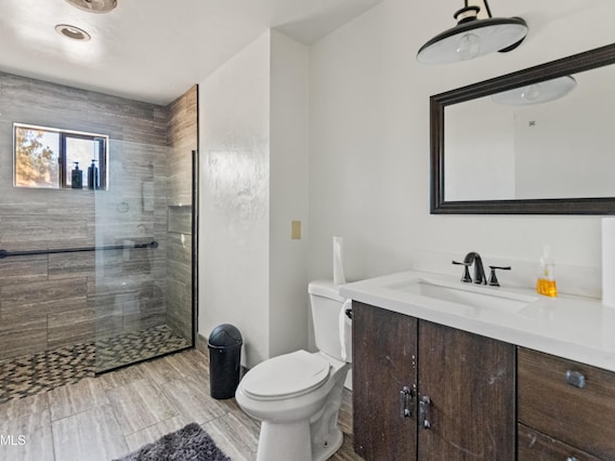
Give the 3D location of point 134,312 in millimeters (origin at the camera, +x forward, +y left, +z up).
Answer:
(3108, 1665, -786)

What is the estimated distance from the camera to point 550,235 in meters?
1.38

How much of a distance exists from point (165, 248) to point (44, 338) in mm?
1283

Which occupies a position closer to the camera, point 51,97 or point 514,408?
point 514,408

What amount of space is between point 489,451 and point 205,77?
312 centimetres

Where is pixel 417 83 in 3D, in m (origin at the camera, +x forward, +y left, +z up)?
(1.81, -0.59, 0.80)

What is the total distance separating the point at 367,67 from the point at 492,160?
0.97 metres

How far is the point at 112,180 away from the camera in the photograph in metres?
2.90

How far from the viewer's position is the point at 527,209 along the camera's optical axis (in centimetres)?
142

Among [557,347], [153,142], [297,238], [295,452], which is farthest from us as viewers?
[153,142]

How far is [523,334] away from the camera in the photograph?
944 millimetres

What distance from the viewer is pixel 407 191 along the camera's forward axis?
1.86 metres

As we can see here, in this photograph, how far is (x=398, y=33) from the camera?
188 centimetres

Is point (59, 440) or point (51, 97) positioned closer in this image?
point (59, 440)

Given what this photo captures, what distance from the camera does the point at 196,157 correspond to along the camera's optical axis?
3082 millimetres

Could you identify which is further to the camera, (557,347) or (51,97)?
(51,97)

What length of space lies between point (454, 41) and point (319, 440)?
1936mm

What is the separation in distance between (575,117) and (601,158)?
0.19 m

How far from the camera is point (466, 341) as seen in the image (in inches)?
42.4

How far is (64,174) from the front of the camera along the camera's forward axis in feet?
9.71

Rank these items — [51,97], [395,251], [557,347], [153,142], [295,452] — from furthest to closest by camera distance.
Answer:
[153,142] → [51,97] → [395,251] → [295,452] → [557,347]

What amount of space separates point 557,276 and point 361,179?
1108 mm

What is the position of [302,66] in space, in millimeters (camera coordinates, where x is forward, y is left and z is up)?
(2365, 38, 1179)
